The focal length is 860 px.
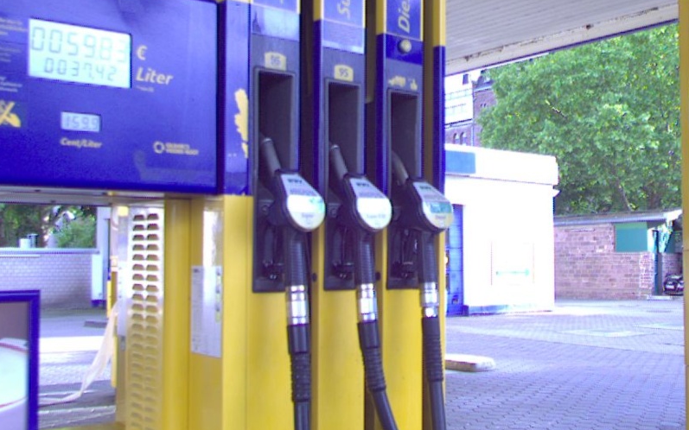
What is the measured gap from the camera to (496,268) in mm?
23954

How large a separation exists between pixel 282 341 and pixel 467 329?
16.1 feet

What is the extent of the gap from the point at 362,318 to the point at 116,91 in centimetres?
921

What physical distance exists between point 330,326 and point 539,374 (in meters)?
2.66

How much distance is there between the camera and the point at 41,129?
1245 mm

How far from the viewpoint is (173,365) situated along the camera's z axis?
28.8 ft

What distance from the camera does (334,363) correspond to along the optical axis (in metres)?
10.8

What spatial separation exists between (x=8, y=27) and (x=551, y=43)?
12290 millimetres

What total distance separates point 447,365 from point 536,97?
29.7 meters

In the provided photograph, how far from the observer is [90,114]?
4.25ft

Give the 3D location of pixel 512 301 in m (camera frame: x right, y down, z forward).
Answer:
(4.81, 2.39, 24.29)

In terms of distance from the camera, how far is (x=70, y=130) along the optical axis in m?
1.27

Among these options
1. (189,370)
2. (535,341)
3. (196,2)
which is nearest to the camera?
(196,2)

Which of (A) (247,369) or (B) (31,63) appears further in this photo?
(A) (247,369)

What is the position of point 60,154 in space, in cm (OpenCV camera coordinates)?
(-40, -8, 125)

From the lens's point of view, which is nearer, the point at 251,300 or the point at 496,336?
the point at 496,336

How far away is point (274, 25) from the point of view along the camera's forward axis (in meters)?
1.73

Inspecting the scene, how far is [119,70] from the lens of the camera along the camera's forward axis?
1.34m

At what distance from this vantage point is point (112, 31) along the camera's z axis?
1387 millimetres

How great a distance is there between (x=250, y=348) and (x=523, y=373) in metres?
5.25

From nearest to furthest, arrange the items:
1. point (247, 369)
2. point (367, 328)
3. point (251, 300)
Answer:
point (367, 328), point (247, 369), point (251, 300)

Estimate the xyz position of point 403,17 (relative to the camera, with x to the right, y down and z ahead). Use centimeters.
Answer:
(13, -42, 192)
